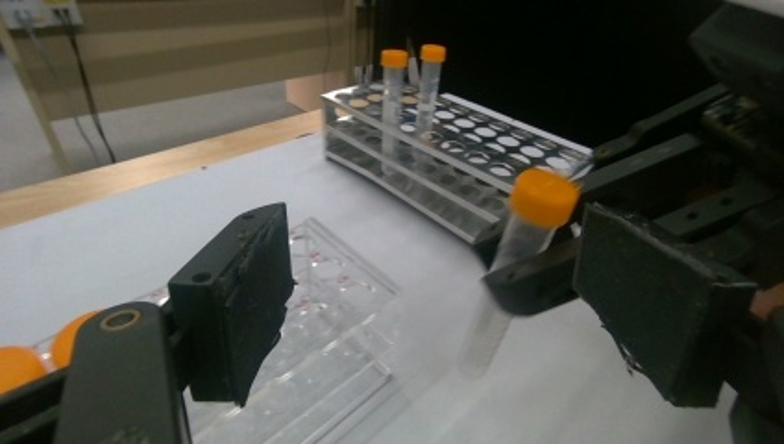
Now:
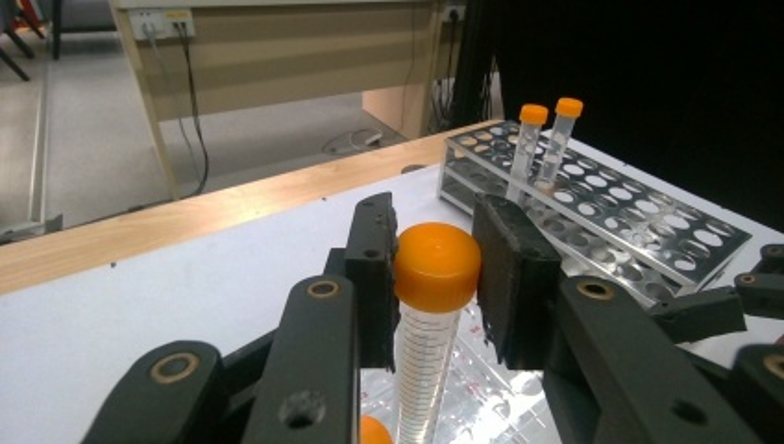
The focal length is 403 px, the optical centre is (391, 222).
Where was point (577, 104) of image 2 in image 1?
[440, 49]
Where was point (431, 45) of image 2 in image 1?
[348, 31]
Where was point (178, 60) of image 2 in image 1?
[64, 51]
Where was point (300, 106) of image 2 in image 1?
[220, 102]
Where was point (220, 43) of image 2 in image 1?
[114, 32]
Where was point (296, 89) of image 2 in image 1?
[208, 81]
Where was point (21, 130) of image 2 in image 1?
out of view
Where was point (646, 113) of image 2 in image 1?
[548, 84]
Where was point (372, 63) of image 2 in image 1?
[288, 51]
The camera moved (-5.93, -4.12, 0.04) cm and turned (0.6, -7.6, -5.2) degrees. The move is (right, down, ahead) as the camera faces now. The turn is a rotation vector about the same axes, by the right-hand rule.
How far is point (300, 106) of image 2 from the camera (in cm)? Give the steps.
In image 1: (220, 102)
Lens distortion: small
With the camera's turn undone = (220, 102) rotated by (-0.6, 7.6, 5.2) degrees = (291, 100)
Shift in x = 291 - 300 = -9 px, too small to triangulate
Estimated depth ≈ 245.0 cm
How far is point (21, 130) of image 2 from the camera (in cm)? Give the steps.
In image 1: out of view, so can't triangulate
Estimated depth ≈ 196.4 cm
